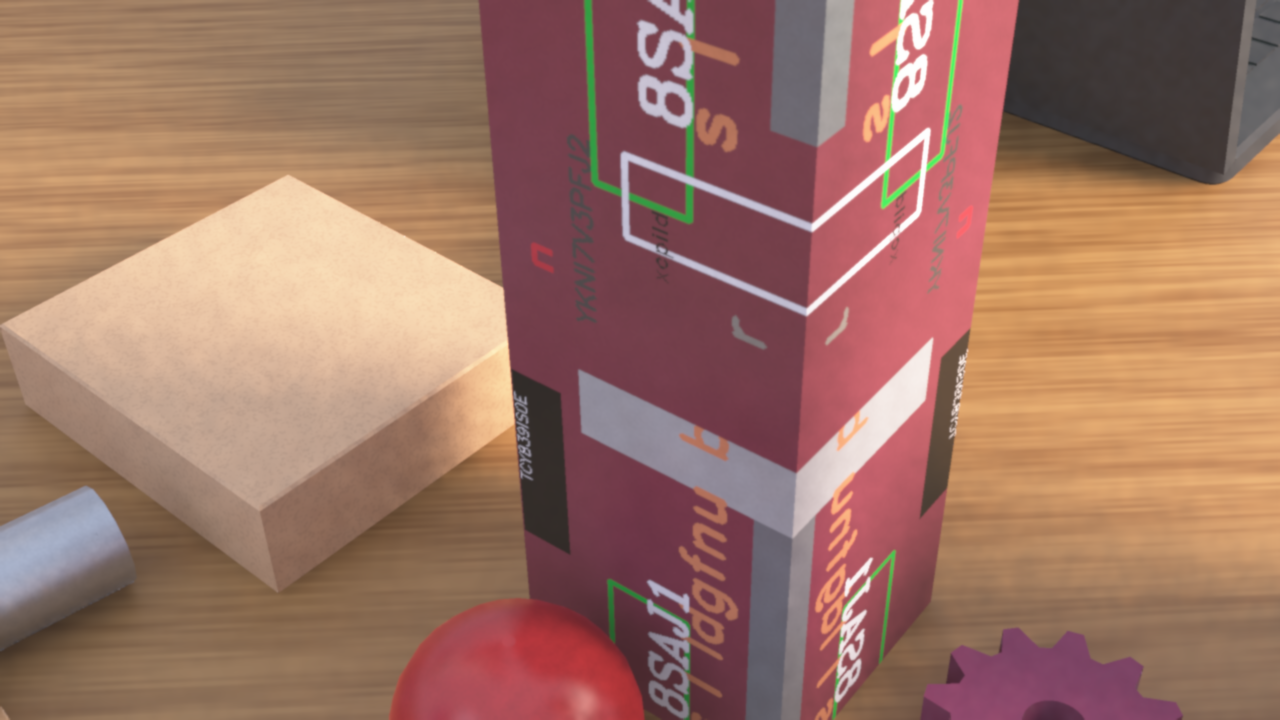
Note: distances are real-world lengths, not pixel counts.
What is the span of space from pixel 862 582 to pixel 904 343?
0.062 metres

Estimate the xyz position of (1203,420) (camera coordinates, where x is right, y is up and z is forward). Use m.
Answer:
(0.158, -0.017, 0.441)

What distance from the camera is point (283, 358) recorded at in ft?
1.382

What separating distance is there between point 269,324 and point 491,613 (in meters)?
0.147

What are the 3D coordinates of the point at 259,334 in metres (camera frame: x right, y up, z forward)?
(-0.104, 0.007, 0.430)

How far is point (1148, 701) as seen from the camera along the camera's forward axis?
34.9cm

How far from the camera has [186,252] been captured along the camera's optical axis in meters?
0.461

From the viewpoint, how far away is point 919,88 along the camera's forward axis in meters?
0.267

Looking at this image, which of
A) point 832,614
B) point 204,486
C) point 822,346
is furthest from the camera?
point 204,486

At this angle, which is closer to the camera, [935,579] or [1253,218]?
[935,579]

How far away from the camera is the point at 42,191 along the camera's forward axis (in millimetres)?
545

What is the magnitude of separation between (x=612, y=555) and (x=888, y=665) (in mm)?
80

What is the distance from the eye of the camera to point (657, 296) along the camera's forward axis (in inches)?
11.27

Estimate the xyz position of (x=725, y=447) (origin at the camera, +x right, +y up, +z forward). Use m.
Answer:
(0.016, -0.016, 0.296)

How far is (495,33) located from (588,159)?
2.7 cm

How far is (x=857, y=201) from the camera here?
0.867ft

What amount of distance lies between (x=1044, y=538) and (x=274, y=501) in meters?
0.195

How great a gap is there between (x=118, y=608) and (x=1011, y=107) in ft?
1.167

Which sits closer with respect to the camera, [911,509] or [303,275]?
[911,509]

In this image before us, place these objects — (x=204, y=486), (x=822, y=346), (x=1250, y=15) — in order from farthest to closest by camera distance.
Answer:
(x=1250, y=15) > (x=204, y=486) > (x=822, y=346)

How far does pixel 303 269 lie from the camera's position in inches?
17.85

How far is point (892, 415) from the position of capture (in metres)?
0.317
